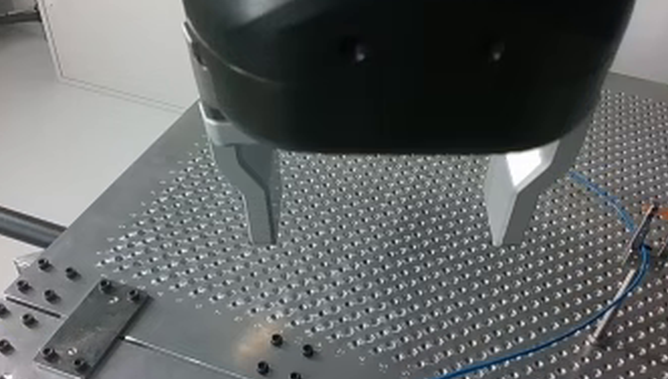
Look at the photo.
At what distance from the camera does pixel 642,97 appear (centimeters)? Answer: Maybe 92.6 cm.
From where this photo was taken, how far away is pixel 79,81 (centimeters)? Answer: Looks like 211.6 cm.
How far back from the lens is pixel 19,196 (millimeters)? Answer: 1725 mm or so.
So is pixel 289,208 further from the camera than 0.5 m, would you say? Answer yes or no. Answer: Yes.
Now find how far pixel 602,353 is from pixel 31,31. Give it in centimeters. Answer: Best guess: 248.0 cm.
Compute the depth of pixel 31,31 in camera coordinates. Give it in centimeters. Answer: 243.5 cm, roughly.
